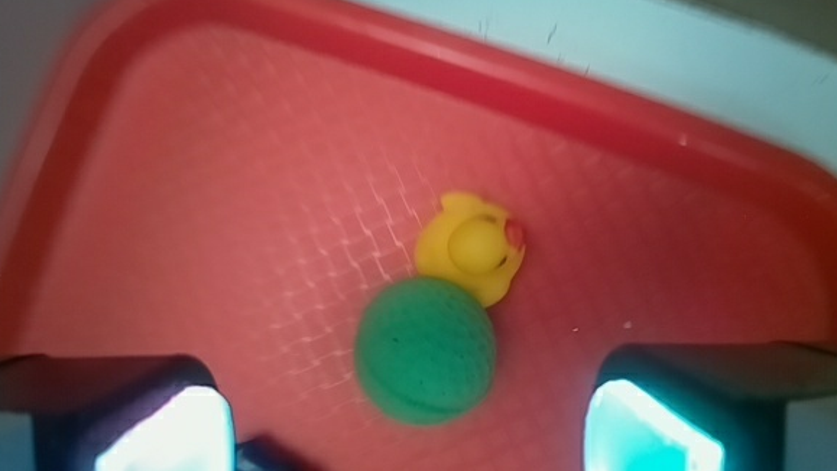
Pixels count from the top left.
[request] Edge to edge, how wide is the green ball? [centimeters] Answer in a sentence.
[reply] The span of the green ball from edge to edge is 3.8cm.
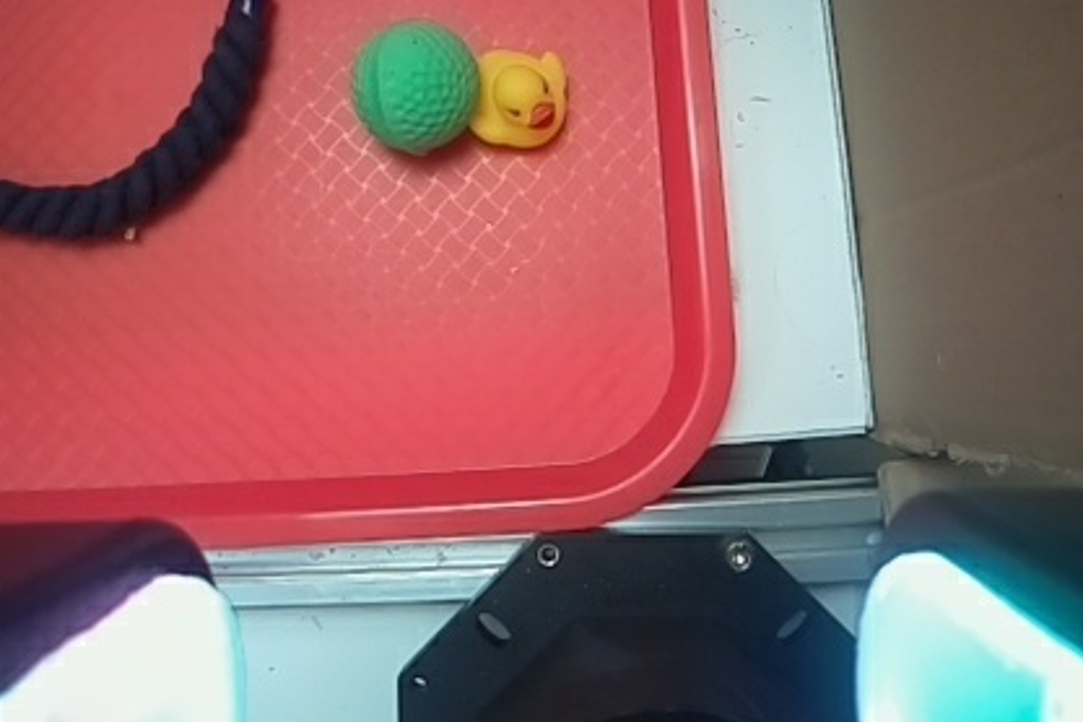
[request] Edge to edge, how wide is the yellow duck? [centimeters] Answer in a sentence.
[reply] The span of the yellow duck from edge to edge is 2.8cm.
